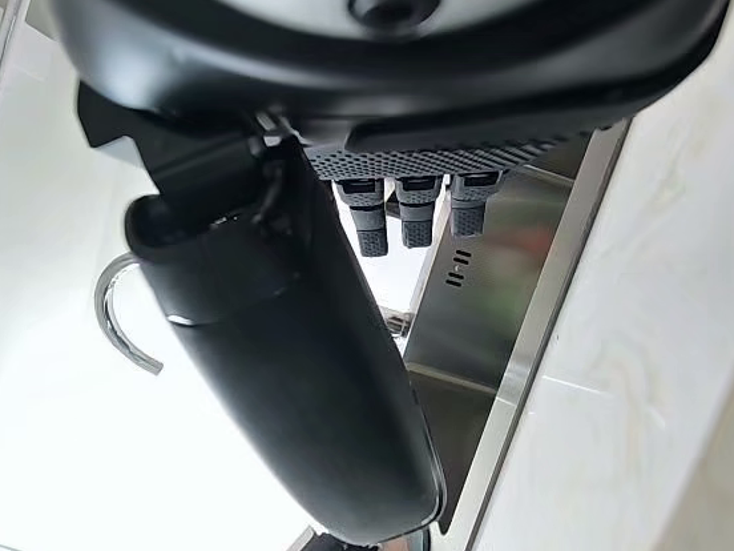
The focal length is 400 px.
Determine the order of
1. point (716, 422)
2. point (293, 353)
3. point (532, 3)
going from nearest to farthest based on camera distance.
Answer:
1. point (532, 3)
2. point (293, 353)
3. point (716, 422)

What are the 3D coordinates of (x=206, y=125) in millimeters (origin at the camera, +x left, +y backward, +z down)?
(22, -54, -20)

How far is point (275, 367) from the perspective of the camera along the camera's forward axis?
67mm

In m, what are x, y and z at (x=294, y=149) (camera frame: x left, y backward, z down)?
(0.011, -0.061, -0.019)

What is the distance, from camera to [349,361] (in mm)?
71

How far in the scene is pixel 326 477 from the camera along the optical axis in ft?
0.262

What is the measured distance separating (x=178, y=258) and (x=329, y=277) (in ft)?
0.073

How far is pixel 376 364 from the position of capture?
2.96 inches

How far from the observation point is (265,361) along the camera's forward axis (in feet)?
0.219

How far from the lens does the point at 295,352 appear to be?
0.218 ft

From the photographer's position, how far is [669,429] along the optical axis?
4.60 inches

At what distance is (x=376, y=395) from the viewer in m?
0.076

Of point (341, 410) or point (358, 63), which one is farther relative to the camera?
point (341, 410)

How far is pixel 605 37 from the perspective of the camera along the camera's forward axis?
4.8 centimetres

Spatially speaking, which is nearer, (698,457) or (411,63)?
(411,63)

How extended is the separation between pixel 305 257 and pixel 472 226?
0.120 m

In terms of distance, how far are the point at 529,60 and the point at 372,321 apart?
0.047 meters

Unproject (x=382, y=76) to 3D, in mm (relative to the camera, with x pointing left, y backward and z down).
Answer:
(-2, -51, -25)

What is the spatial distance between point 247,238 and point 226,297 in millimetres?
10

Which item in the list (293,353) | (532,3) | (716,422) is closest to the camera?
(532,3)

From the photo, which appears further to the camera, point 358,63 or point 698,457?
point 698,457

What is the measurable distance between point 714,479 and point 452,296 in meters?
0.390

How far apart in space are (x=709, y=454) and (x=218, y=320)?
0.133m
